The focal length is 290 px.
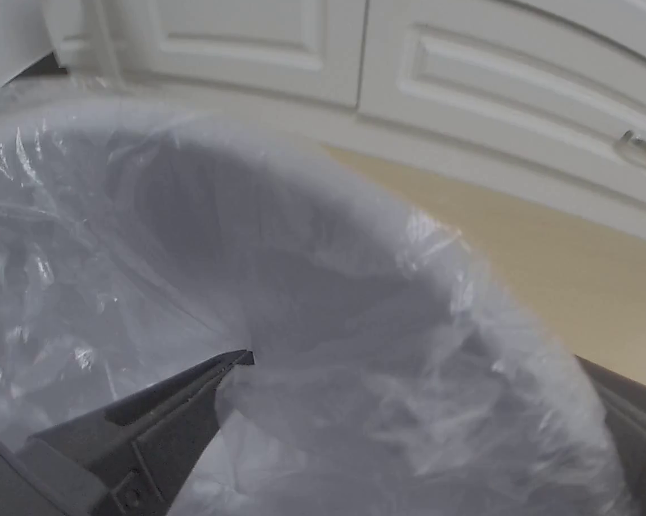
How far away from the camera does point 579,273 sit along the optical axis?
0.305 meters

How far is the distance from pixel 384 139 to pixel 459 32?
0.186 m

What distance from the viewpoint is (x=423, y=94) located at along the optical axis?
0.304 meters

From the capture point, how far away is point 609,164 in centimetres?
25.4

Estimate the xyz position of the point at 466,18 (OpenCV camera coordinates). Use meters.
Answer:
(0.136, -0.241, 0.210)

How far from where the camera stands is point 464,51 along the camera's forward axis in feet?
0.785

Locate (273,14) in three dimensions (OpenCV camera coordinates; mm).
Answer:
(-76, -292, 288)

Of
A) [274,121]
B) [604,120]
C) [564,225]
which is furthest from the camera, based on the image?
[274,121]

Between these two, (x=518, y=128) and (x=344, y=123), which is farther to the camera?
(x=344, y=123)

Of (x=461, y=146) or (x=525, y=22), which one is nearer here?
(x=525, y=22)

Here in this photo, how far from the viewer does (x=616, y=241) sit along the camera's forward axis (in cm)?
32.4

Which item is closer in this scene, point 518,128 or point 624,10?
point 624,10

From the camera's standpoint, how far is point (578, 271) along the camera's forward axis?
307 millimetres

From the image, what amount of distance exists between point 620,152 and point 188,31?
2.093 feet

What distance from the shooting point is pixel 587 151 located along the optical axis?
258mm

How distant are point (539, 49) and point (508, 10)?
5.4cm

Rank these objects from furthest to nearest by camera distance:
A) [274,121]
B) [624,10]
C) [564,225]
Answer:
[274,121]
[564,225]
[624,10]

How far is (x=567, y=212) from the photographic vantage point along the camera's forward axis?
14.00 inches

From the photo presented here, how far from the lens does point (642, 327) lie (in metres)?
0.251

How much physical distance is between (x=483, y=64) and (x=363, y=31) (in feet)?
0.470

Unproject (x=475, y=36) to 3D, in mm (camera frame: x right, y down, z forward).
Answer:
(151, -229, 221)

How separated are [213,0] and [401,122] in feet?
1.020

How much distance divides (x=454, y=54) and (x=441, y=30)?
3.0 cm
